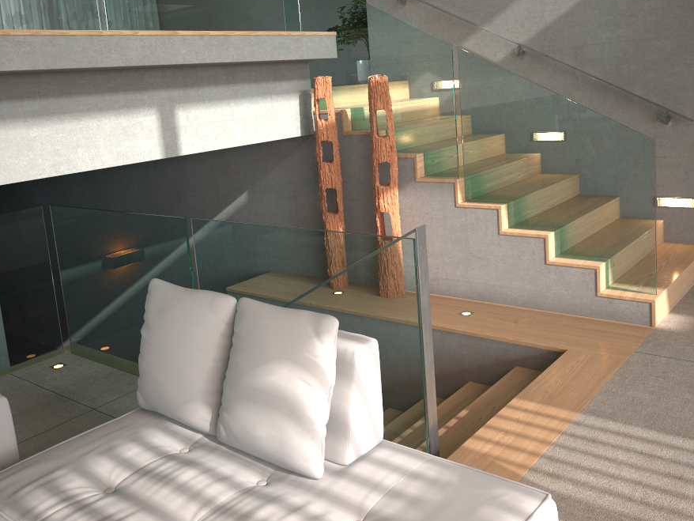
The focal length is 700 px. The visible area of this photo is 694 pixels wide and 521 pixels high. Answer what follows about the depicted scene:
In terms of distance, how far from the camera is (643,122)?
530 cm

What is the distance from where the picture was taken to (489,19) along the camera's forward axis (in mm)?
5838

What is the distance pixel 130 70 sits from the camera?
4.15 metres

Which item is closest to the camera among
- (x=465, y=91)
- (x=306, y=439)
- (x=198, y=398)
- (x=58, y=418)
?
(x=306, y=439)

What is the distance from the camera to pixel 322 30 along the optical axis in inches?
210

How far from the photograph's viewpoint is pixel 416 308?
2.74 meters

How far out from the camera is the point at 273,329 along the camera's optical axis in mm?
2305

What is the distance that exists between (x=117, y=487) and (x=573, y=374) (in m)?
2.38

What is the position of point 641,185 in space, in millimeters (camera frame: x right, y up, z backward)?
(1753, 448, -4150)

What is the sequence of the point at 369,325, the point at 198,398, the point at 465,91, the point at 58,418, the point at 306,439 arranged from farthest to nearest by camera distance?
the point at 465,91, the point at 58,418, the point at 369,325, the point at 198,398, the point at 306,439

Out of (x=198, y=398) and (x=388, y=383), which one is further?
(x=388, y=383)

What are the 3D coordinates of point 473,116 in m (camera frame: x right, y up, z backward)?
(0.87, 0.98, -4.71)

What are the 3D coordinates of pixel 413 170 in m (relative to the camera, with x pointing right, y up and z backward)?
(0.48, 0.65, -5.02)

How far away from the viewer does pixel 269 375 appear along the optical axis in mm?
2265

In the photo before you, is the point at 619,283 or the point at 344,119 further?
the point at 344,119

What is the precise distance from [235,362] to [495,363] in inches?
93.1

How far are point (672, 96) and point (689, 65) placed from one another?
0.83 feet

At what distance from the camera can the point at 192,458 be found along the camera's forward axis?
2392mm

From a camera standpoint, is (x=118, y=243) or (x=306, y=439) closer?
(x=306, y=439)

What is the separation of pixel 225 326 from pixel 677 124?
4118 millimetres

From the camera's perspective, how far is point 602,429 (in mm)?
3149

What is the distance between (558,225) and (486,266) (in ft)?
1.89

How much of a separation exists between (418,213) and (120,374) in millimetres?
2300
